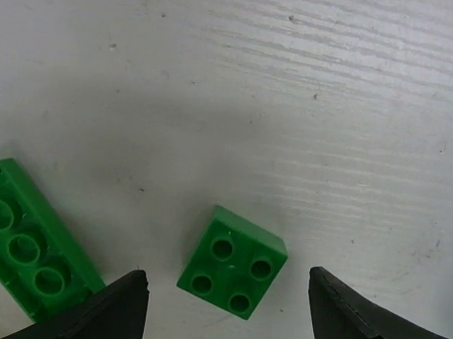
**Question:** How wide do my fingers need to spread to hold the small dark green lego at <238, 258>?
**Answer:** roughly 31 millimetres

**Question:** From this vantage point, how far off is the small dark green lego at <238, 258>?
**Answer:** roughly 145 millimetres

